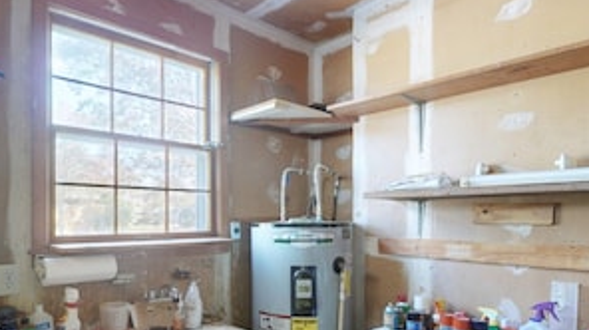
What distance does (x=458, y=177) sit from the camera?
204cm

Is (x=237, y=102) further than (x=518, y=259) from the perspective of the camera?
Yes

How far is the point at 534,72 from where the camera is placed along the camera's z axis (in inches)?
73.6

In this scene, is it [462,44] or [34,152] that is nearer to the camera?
[34,152]

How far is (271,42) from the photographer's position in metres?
2.70

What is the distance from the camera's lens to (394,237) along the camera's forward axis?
7.43 feet

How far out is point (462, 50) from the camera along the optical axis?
213cm

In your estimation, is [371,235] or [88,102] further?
[371,235]

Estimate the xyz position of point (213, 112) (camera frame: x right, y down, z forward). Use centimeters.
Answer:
(-47, -28, 237)

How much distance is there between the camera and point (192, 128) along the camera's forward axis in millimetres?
2310

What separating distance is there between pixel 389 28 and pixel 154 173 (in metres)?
1.48

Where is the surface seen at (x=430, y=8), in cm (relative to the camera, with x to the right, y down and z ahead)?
(65, -75, 226)

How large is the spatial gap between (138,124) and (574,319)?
209cm

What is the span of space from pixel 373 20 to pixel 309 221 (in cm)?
119

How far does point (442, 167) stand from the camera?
6.98 ft

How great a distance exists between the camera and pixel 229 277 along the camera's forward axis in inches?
89.1

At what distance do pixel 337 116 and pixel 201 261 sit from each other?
1.13 metres

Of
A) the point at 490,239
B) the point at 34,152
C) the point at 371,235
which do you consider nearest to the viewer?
the point at 34,152

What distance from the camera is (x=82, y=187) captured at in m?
1.82

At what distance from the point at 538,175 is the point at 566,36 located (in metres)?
0.61

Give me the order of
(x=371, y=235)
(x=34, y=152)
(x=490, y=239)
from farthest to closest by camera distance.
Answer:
(x=371, y=235) → (x=490, y=239) → (x=34, y=152)

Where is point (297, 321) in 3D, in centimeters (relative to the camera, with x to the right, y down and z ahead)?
(0, 82, 208)

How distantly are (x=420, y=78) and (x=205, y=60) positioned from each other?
3.73 ft
